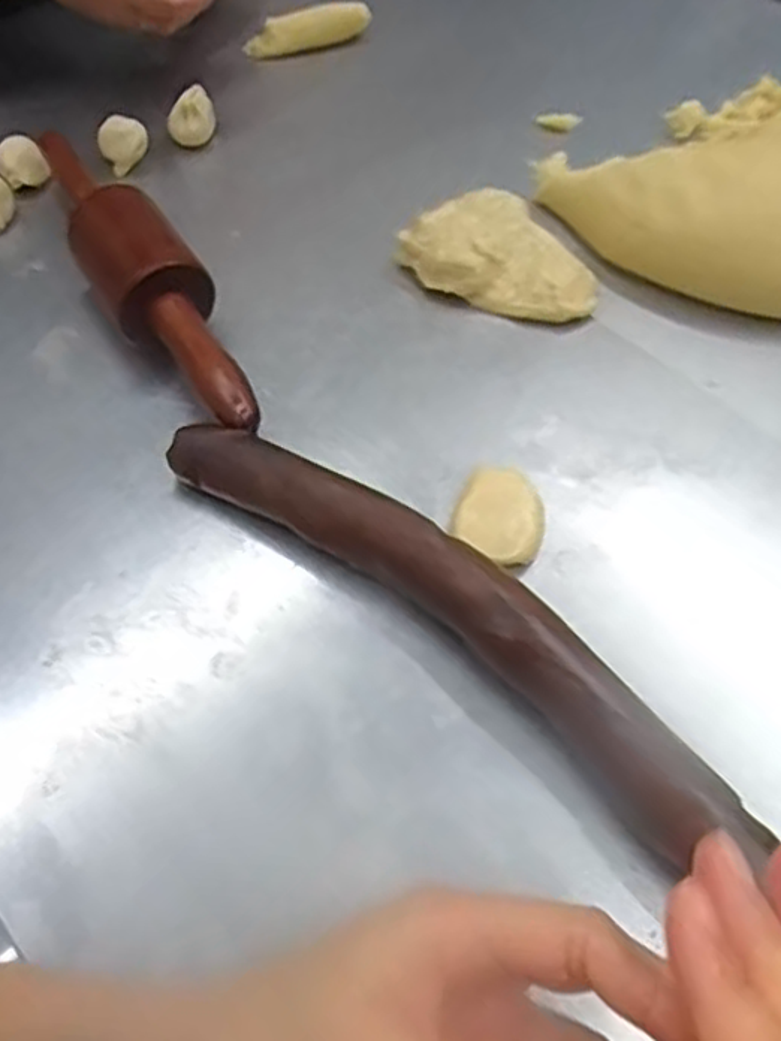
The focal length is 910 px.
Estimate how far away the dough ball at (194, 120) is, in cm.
65.1
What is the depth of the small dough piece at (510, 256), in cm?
53.5
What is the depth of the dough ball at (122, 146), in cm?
63.9
